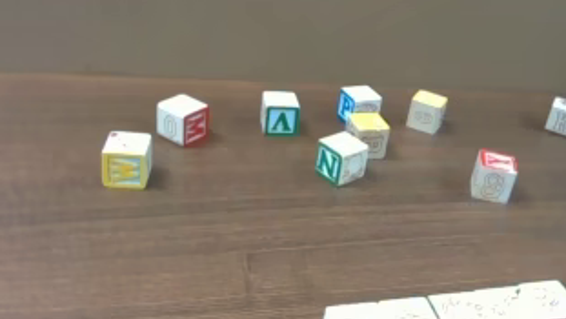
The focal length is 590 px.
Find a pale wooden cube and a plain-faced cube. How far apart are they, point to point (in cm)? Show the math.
Pale wooden cube: at (370, 130), depth ≈ 50.1 cm
Plain-faced cube: at (184, 112), depth ≈ 47.9 cm
Offset across the image ≈ 15.2 cm
Depth offset = 50.1 - 47.9 = 2.2 cm
Distance = √(offset across the image² + depth offset²) = √(15.2² + 2.2²) = 15.4 cm
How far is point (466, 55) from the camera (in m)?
0.68
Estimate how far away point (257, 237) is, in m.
0.40
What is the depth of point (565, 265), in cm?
42.5
